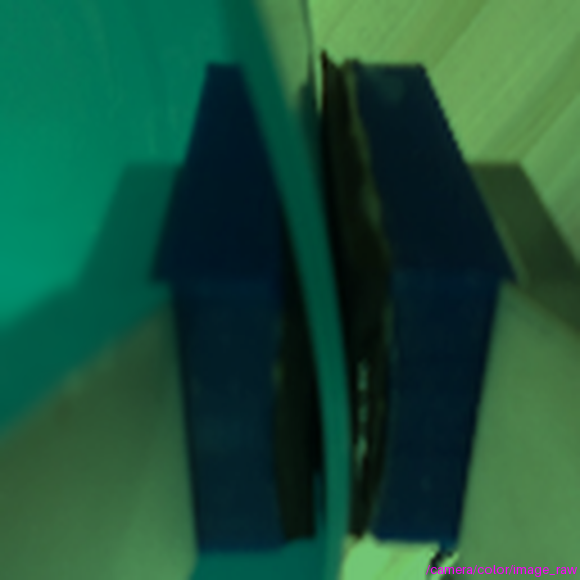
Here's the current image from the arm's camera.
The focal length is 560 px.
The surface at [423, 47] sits 40.3 cm from the camera.
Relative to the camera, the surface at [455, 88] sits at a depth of 42.1 cm.
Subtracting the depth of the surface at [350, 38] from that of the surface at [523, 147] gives 6.4 cm.
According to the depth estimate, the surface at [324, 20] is 38.0 cm from the camera.
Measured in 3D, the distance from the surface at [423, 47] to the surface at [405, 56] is 1.4 cm.
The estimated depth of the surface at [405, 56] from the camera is 40.3 cm.
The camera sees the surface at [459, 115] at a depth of 43.0 cm.
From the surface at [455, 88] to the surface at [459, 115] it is 1.7 cm.
